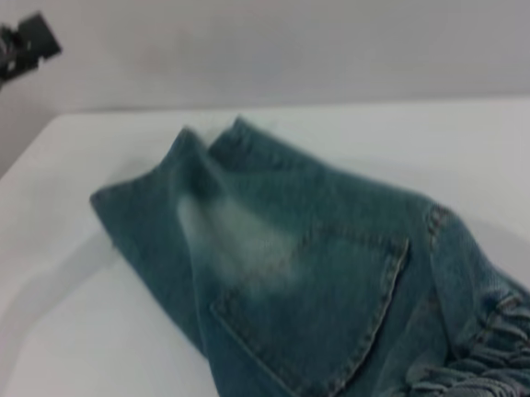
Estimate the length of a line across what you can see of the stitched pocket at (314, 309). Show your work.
Actual size ≈ 12.4 cm
Endpoints: (259, 365), (386, 238)
Size in pixels = √((386 − 259)² + (365 − 238)²) = 180 px
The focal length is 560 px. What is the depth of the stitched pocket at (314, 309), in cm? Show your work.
Distance = focal length × actual size ÷ size in pixels = 560 × 12.4 ÷ 180 = 38.6 cm
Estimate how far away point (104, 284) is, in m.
0.53
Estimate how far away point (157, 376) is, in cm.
41.8
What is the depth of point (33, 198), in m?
0.73
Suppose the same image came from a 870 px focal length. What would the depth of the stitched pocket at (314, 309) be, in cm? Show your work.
Distance = focal length × actual size ÷ size in pixels = 870 × 12.4 ÷ 180 = 59.9 cm
